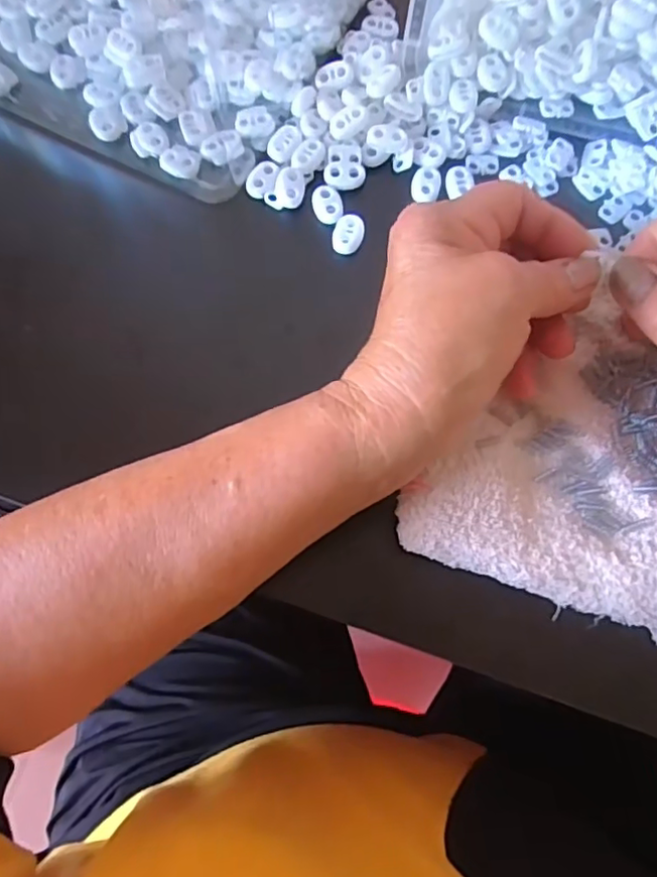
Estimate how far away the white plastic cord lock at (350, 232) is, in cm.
32.2
